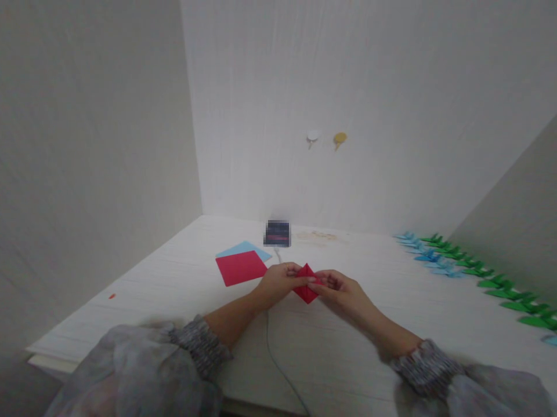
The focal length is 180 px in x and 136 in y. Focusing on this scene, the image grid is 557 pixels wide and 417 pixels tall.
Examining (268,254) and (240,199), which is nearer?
(268,254)

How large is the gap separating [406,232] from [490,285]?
23.4 cm

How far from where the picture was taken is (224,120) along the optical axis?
0.483 meters

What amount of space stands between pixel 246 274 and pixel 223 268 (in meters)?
0.057

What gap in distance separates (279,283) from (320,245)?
277 mm

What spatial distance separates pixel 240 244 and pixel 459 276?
0.559 metres

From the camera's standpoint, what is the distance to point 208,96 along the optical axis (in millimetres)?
453

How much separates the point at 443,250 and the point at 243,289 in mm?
631

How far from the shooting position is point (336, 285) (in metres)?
0.348

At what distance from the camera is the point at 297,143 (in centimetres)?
50.4

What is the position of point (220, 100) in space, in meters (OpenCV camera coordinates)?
(-0.153, -0.373, 0.455)

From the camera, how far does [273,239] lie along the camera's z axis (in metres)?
0.542

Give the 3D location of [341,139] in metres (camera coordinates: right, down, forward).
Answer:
(0.165, -0.243, 0.495)

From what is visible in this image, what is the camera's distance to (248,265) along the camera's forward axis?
42.5 centimetres

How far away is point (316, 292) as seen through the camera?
32.0 centimetres

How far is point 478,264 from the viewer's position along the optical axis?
51.8 cm

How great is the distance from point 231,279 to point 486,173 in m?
0.765

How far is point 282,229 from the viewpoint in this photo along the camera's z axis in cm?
62.1

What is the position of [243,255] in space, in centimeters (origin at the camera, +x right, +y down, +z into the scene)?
(-9.2, 15.9, 45.7)
